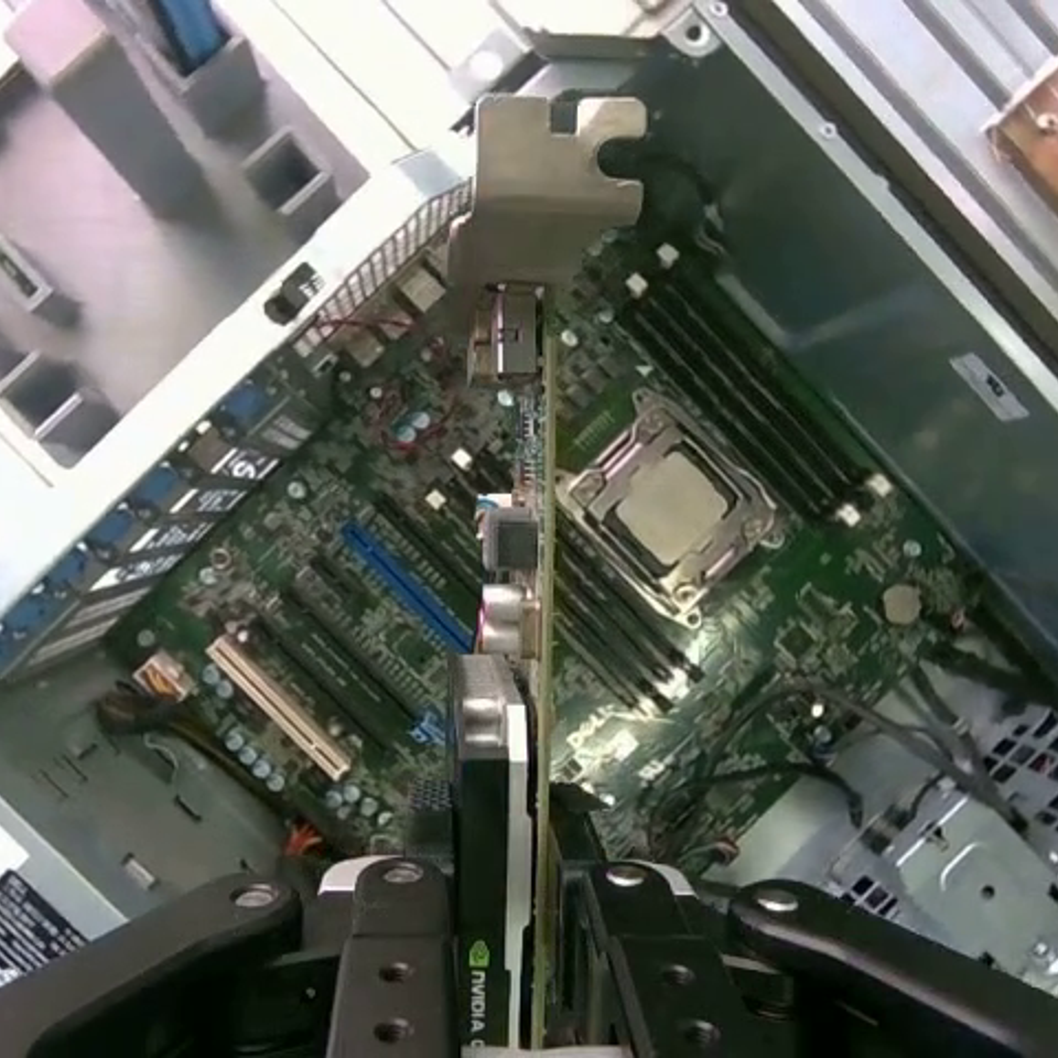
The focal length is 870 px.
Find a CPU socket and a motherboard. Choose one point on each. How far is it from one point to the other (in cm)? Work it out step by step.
CPU socket: pixel (671, 508), depth ≈ 41.1 cm
Motherboard: pixel (739, 552), depth ≈ 41.6 cm
Gap in the image plane ≈ 4.0 cm
Depth gap = 41.6 − 41.1 = 0.5 cm
Total distance = √(gap in the image plane² + depth gap²) = √(4.0² + 0.5²) = 4.0 cm
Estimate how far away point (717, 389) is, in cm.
41.4
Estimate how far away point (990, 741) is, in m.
0.440
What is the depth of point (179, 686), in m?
0.393
